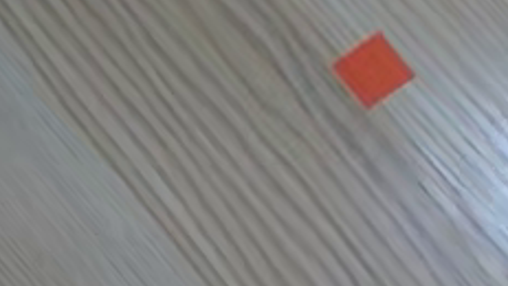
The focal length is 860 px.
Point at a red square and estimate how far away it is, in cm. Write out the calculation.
Pixel: (372, 69)
Endpoints: (350, 88), (397, 52)
Size in the image = √((397 - 350)² + (88 - 52)²) = 59 px
Real size ≈ 2.0 cm
Distance from the camera = focal length × real size / size in the image = 860 × 2.0 / 59 = 29.2 cm
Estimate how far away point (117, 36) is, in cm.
28.3
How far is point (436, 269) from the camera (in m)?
0.27
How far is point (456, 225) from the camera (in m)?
0.27
